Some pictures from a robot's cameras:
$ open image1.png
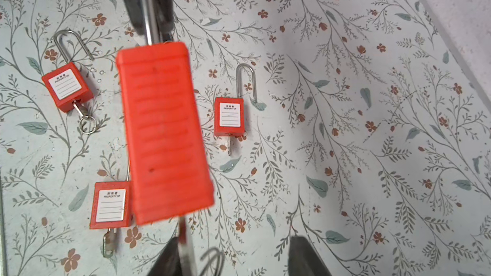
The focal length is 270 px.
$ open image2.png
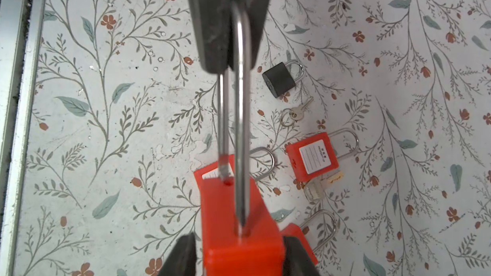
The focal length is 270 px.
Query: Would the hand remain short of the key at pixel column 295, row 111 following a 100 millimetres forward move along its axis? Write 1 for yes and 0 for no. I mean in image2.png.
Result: 1
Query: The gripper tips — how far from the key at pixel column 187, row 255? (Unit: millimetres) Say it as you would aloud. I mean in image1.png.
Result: seventeen millimetres
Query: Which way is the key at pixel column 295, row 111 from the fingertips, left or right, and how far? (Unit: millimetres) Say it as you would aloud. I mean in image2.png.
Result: seventy millimetres to the right
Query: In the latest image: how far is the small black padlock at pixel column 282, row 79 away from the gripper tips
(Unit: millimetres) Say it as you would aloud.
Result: two hundred thirty-two millimetres
